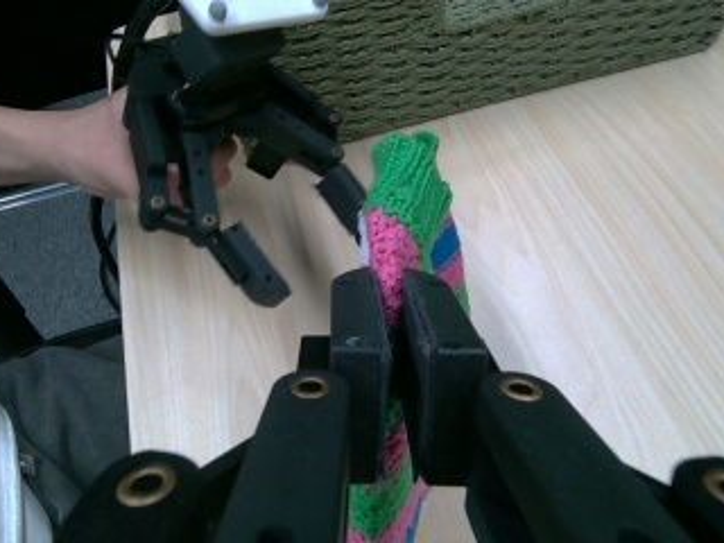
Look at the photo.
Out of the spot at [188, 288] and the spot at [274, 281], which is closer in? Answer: spot at [274, 281]
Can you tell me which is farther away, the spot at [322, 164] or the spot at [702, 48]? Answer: spot at [702, 48]
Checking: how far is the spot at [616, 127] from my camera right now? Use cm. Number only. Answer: 36.2
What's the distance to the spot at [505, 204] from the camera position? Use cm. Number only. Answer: 33.5
